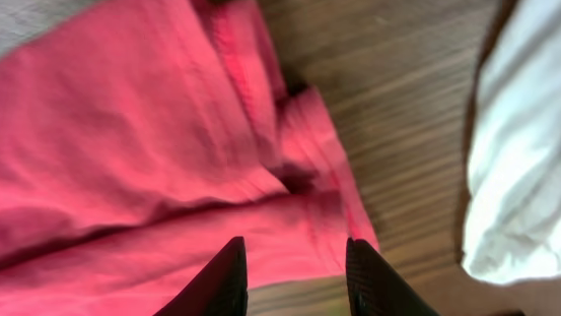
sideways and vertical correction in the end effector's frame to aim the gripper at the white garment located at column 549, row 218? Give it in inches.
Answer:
right: 5.0, down: 1.6
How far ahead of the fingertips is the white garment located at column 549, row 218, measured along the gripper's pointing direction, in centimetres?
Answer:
6.4
